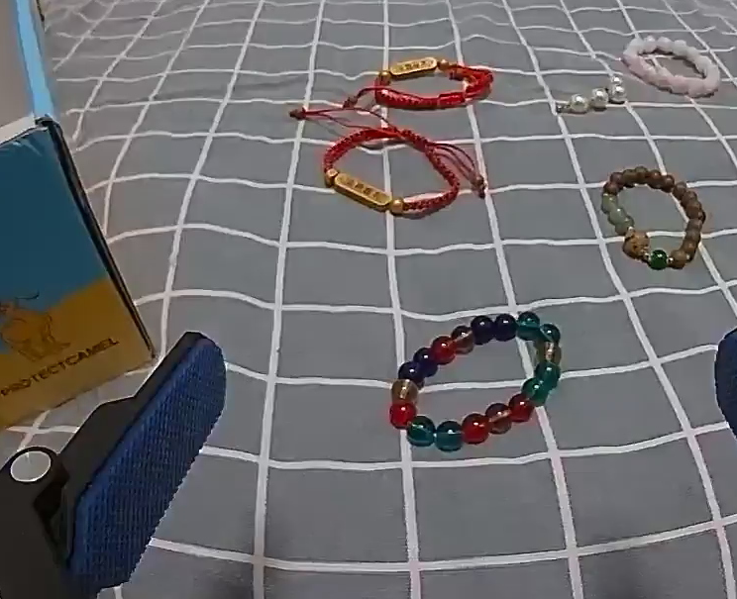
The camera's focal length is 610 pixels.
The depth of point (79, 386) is 9 inches.
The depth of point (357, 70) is 14 inches.
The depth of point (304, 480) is 8 inches.
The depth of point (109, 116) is 13 inches.
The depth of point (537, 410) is 8 inches.
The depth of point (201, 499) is 8 inches.
